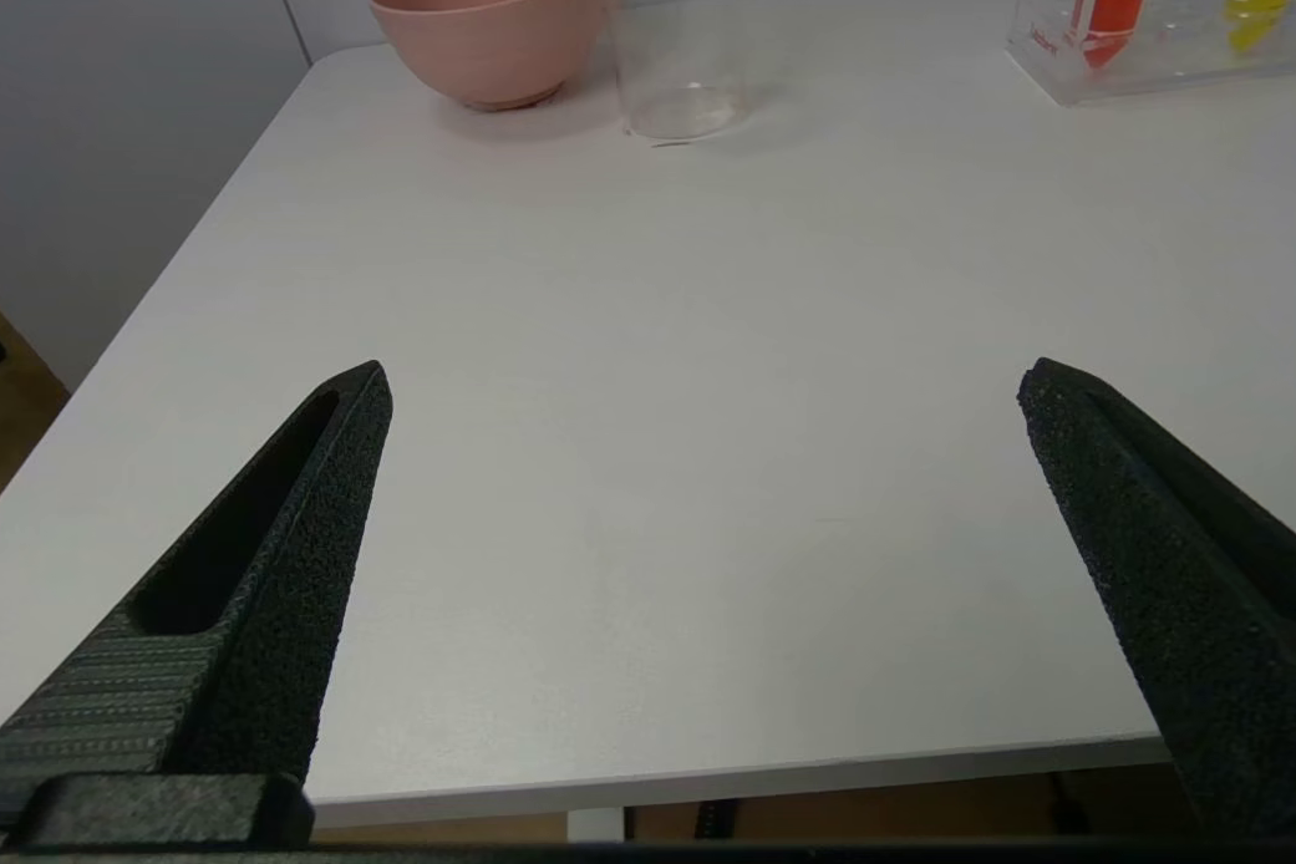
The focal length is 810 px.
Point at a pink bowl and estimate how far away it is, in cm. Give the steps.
Location: (492, 28)
Endpoints: (387, 38), (595, 38)
Size in the image = 595 - 387 = 208 px
Physical size ≈ 12.4 cm
Distance from the camera = focal length × physical size / size in the image = 810 × 12.4 / 208 = 48.3 cm
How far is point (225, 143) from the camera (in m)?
0.715
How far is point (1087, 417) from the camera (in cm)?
10.4
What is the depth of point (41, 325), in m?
0.858
